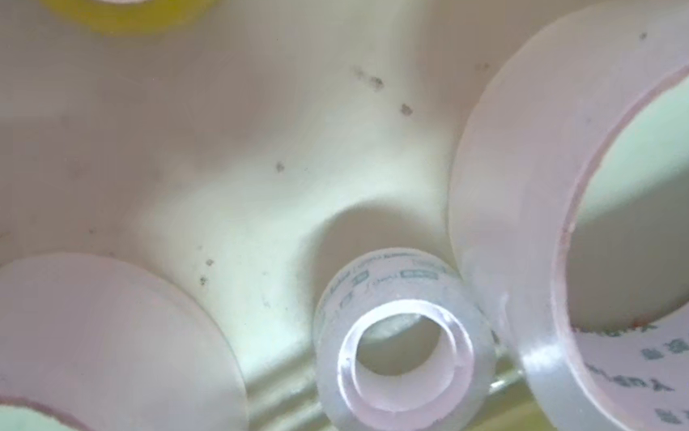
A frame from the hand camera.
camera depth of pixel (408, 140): 0.14 m
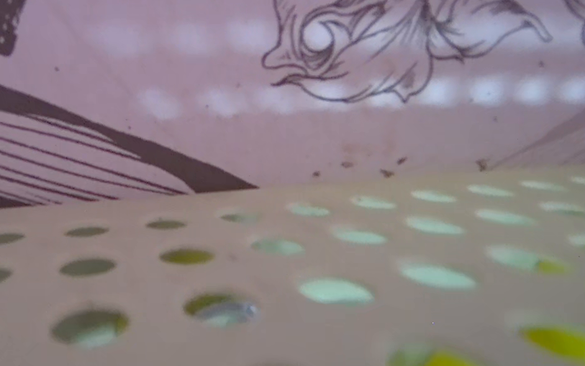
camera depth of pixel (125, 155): 0.09 m
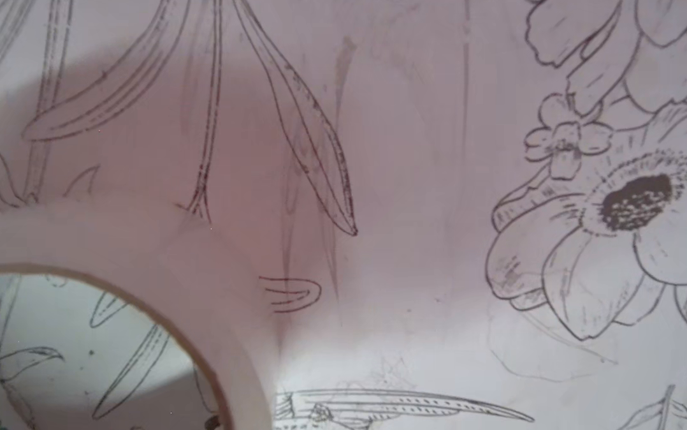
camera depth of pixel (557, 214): 0.14 m
